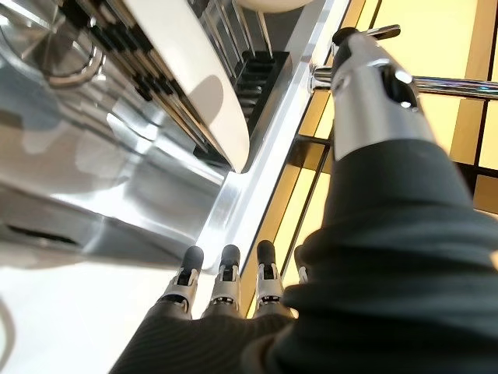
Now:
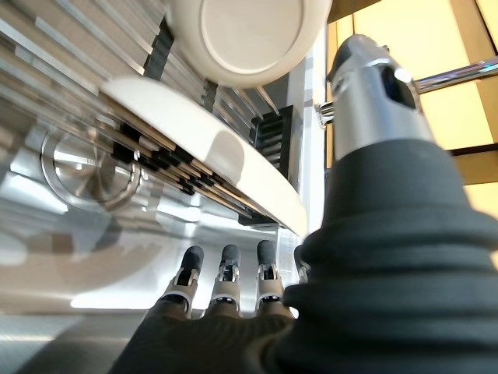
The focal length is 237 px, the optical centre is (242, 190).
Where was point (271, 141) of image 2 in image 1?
[254, 83]
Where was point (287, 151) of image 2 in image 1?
[264, 100]
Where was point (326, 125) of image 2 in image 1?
[314, 90]
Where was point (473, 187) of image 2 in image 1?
hidden
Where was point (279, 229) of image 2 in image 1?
[229, 172]
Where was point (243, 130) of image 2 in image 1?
[231, 60]
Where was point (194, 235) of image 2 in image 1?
[145, 153]
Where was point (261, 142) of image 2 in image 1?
[244, 81]
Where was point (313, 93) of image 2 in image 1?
[315, 50]
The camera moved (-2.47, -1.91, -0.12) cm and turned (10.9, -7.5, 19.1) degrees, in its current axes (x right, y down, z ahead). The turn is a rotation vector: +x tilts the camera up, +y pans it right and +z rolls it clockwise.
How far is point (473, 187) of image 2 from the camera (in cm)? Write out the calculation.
Same point in image 1: hidden, so can't triangulate
Estimated depth ≈ 35.4 cm
